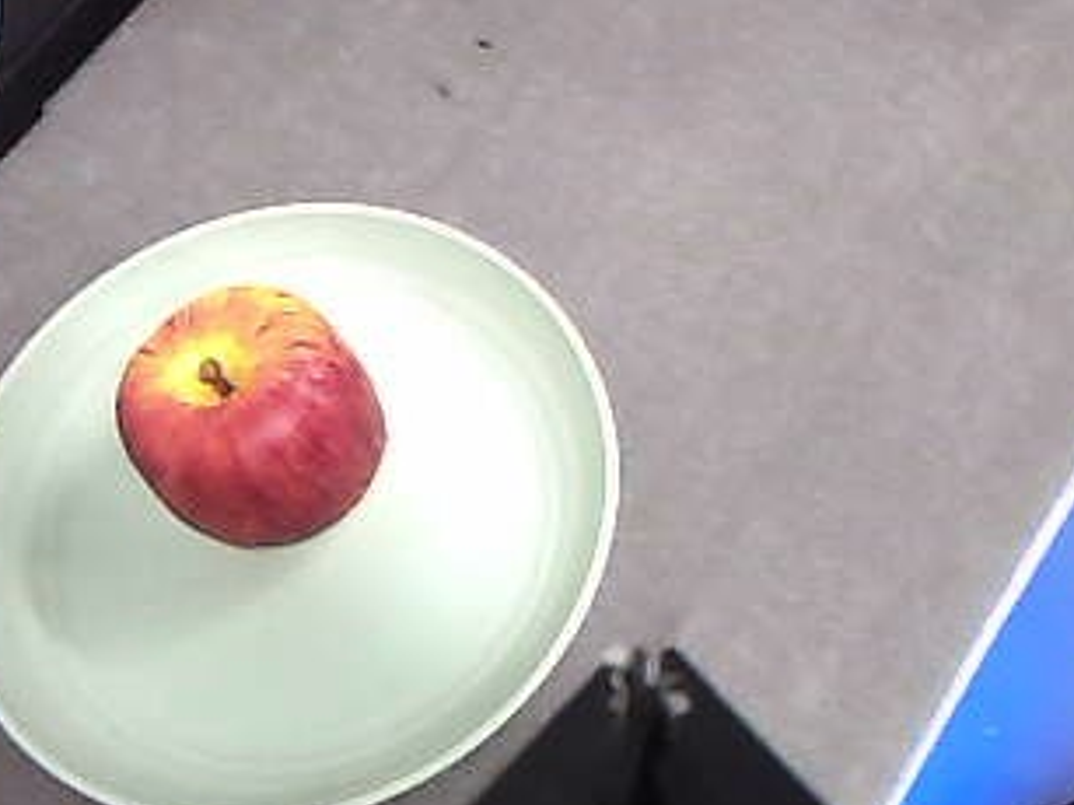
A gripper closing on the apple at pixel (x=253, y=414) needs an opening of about 7.7 centimeters.
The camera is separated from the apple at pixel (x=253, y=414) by 44.6 centimeters.
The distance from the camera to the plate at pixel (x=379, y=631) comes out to 47.6 centimeters.
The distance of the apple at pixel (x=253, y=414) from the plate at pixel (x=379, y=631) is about 7.8 centimeters.
